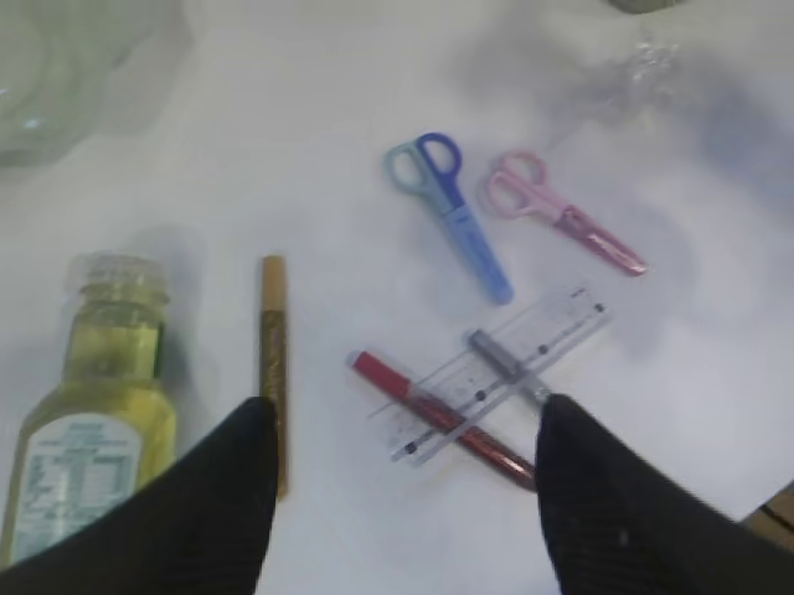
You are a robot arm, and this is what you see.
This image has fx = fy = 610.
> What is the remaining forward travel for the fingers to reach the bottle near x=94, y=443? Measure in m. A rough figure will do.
0.11 m
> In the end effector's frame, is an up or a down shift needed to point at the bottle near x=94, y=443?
down
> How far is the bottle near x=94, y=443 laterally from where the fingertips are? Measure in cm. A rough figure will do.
13 cm to the left
